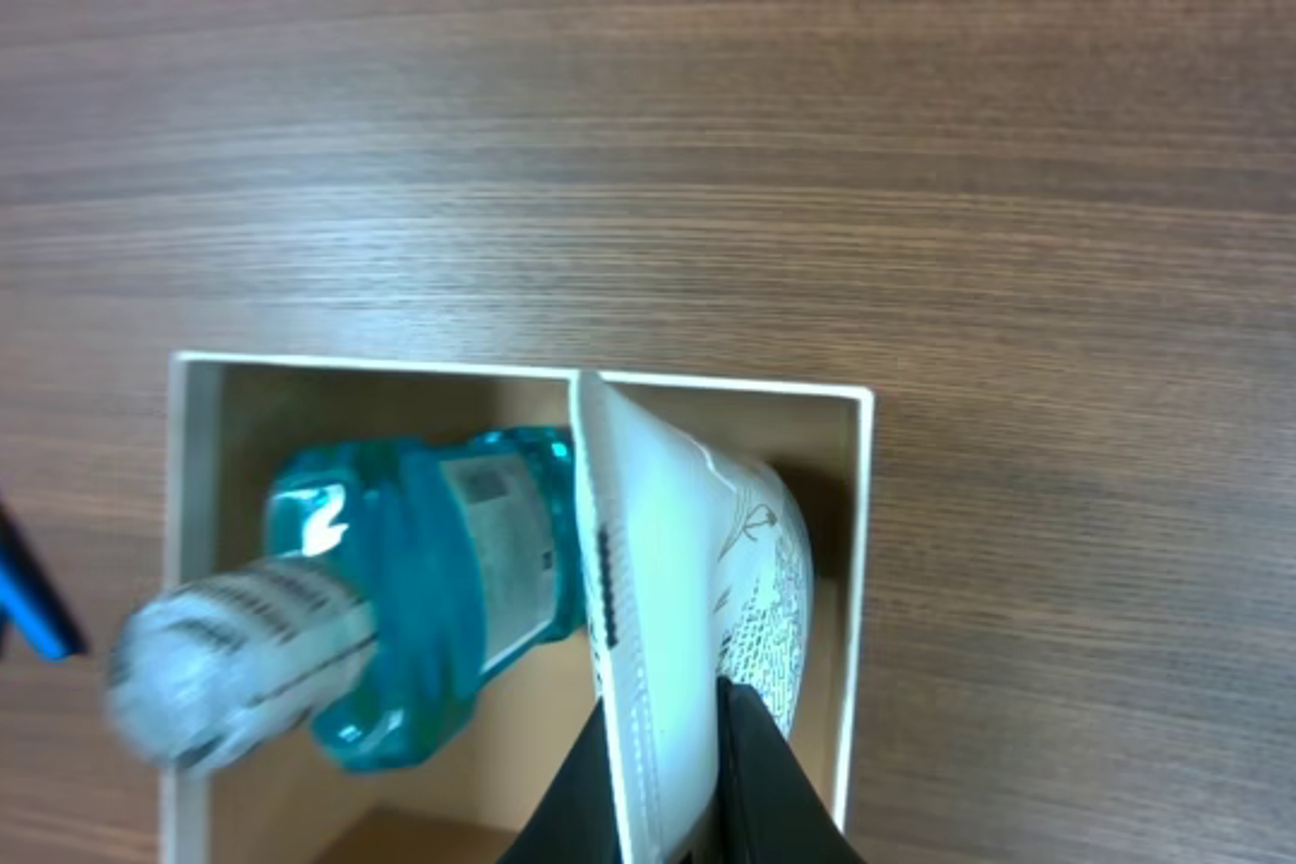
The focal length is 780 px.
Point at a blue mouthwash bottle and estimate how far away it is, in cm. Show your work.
Location: (414, 579)
Edges: (329, 446), (357, 769)
Apparent size = √((357 − 329)² + (769 − 446)²) = 324 px
Physical size ≈ 7.1 cm
Distance = focal length × physical size / apparent size = 780 × 7.1 / 324 = 17.1 cm
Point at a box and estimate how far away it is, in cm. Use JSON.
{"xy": [282, 812], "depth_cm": 26.0}
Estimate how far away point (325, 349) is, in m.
0.32
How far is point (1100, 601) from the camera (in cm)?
26.8
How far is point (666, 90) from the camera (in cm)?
28.8
